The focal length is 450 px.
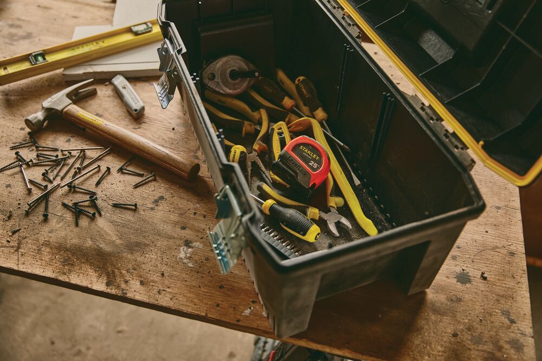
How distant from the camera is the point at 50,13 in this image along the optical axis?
1537mm

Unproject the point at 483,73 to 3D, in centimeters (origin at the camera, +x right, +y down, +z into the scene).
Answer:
(40, -20, 86)

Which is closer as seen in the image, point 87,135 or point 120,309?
point 87,135

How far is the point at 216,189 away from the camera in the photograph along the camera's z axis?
1.07 m

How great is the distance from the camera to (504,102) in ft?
2.70

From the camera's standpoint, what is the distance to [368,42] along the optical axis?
1.51 m

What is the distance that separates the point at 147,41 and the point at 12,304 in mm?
1187

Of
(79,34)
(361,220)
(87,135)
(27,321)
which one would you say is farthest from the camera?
(27,321)

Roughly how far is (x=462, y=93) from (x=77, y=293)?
1.65m

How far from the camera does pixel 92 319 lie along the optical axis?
1.78 m

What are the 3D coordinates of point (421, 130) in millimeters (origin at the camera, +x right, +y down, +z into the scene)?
(290, -97, 867)

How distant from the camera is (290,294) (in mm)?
703

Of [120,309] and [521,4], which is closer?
[521,4]

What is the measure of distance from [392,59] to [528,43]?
27 cm

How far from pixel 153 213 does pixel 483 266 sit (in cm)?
74

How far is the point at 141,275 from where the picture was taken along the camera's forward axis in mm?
927

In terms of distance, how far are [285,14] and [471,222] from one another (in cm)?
75

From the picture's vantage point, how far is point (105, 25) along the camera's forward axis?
4.88 ft

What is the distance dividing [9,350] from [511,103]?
183 centimetres

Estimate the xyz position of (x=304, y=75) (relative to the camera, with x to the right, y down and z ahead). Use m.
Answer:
(0.10, -0.31, 1.34)

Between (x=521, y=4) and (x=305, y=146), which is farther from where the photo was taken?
(x=305, y=146)

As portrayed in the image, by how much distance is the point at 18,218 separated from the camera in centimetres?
102

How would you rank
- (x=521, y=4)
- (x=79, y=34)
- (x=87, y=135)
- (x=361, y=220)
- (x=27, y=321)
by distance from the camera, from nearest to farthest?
(x=521, y=4) → (x=361, y=220) → (x=87, y=135) → (x=79, y=34) → (x=27, y=321)
